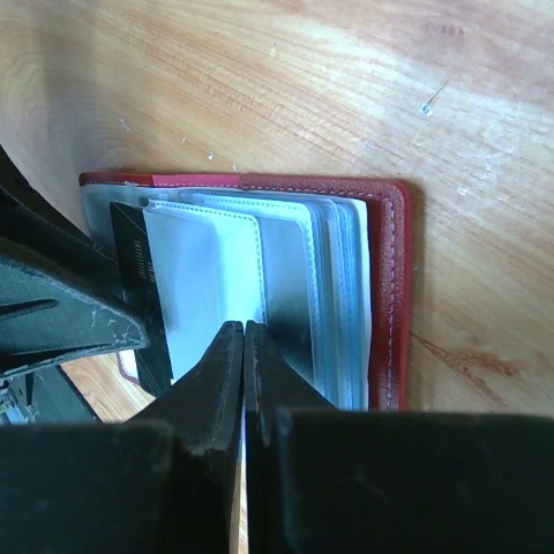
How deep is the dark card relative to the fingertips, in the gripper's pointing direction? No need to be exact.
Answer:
5 cm
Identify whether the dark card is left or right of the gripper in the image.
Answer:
left
